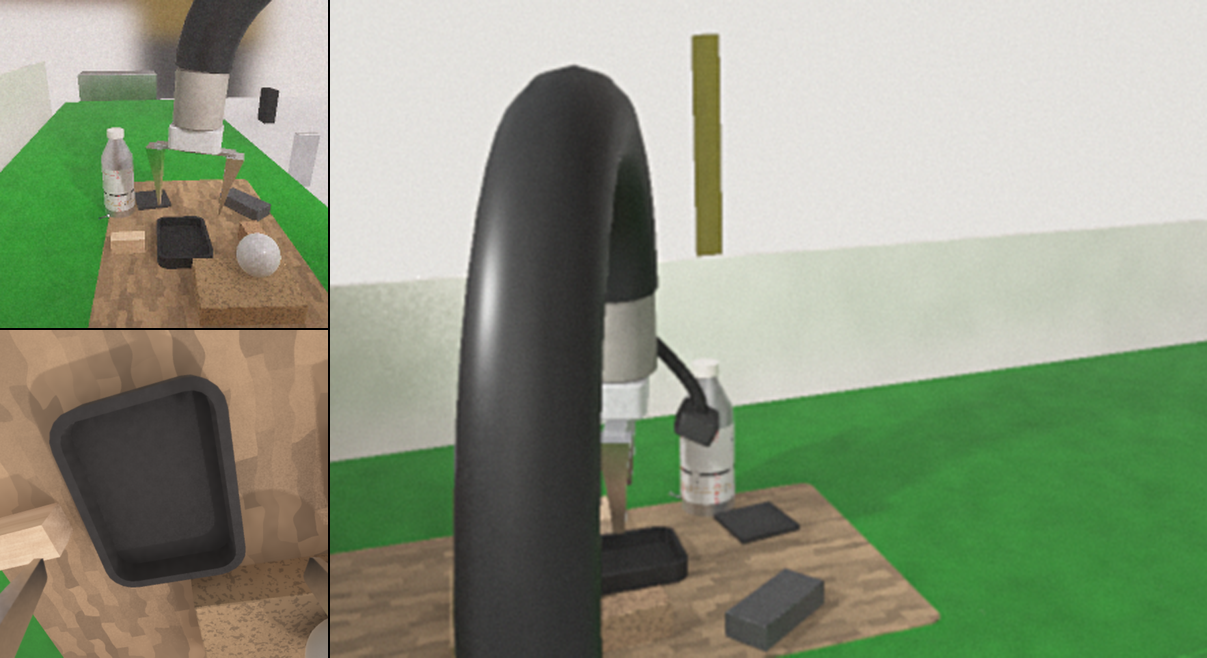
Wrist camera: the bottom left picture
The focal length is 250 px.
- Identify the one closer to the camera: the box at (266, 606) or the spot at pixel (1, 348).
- The spot at pixel (1, 348)
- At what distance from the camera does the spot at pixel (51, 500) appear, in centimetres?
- About 16.1 cm
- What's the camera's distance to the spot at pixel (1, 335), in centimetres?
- About 11.9 cm
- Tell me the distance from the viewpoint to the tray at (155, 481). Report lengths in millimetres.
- About 152 mm
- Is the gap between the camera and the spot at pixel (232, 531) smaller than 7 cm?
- No
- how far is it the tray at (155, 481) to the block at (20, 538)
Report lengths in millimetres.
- About 85 mm
